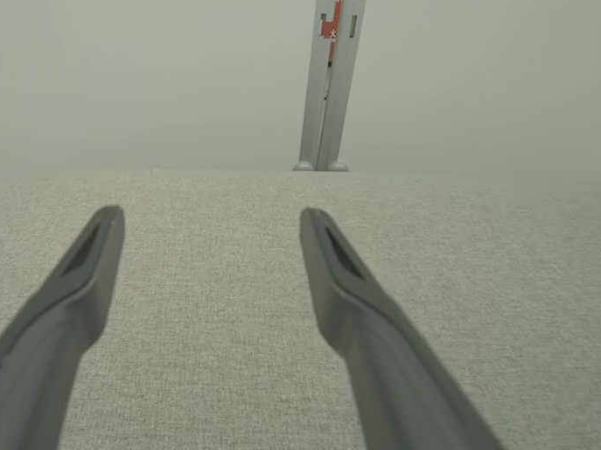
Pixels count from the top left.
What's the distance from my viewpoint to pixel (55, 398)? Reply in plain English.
From the viewpoint of this photo, pixel (55, 398) is 0.063 m away.
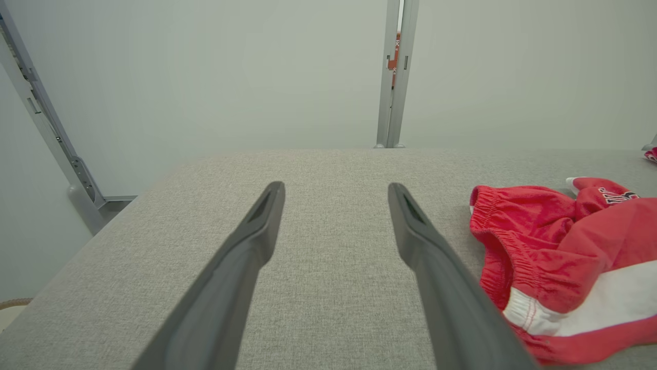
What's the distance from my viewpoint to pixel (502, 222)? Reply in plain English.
From the viewpoint of this photo, pixel (502, 222) is 0.243 m away.
